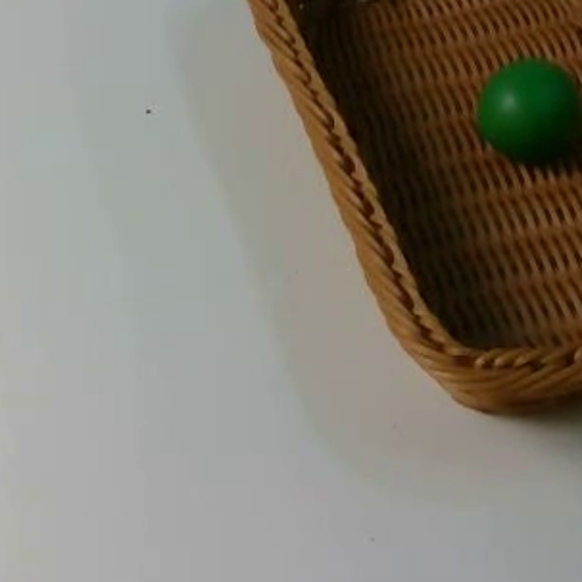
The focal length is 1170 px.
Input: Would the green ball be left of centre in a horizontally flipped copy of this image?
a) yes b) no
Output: a)
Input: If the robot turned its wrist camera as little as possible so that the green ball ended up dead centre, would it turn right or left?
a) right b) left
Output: a)
